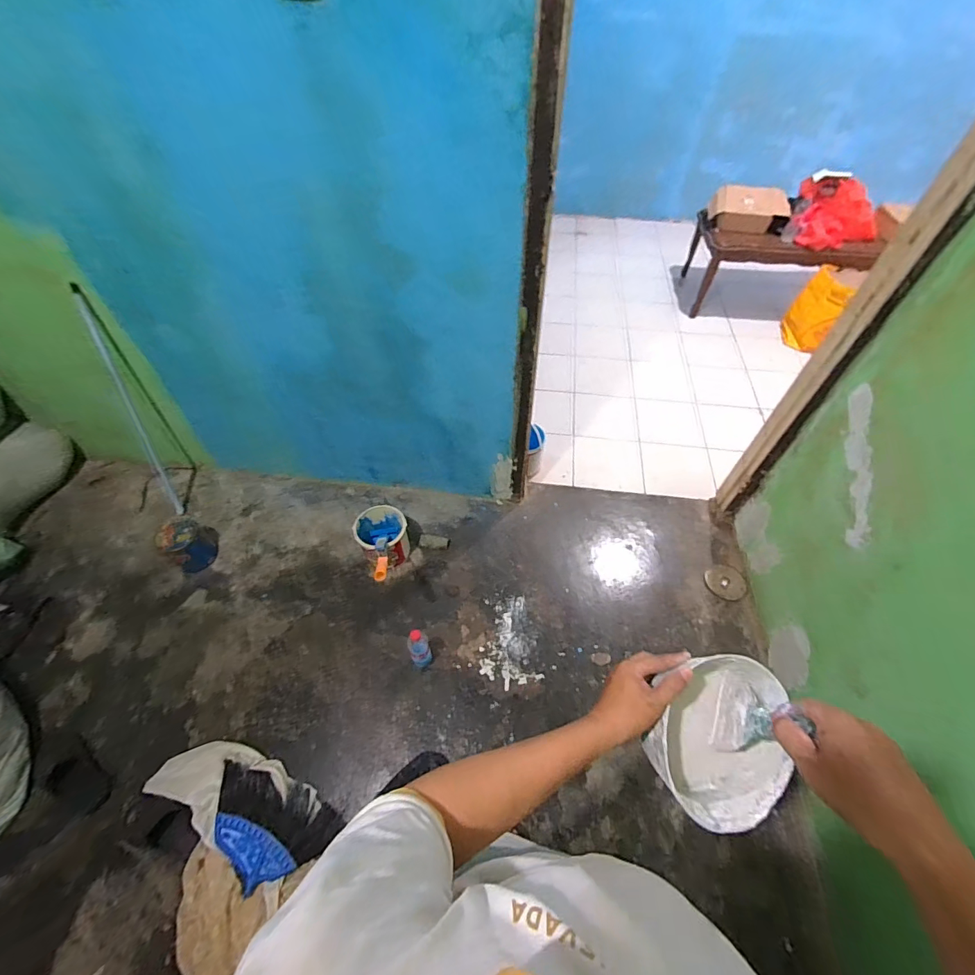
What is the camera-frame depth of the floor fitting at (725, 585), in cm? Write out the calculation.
Edge pixels: (704, 583), (746, 583)
True span parallel to the image plane ≈ 15.9 cm
Span in pixels = 746 − 704 = 42 px
Focal length ≈ 440 px
Distance = focal length × true span / span in pixels = 440 × 15.9 / 42 = 166.6 cm
